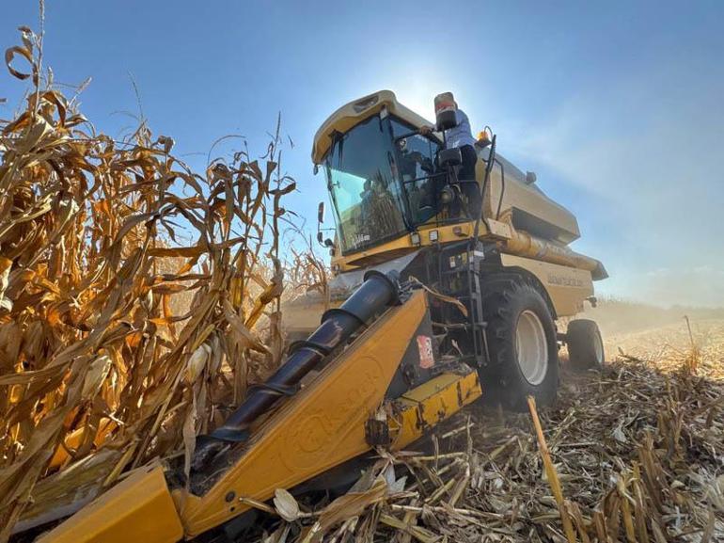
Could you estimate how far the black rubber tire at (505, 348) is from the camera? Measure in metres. roughly 4.48 meters
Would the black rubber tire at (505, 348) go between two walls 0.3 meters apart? no
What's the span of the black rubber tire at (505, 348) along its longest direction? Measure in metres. roughly 1.36 meters
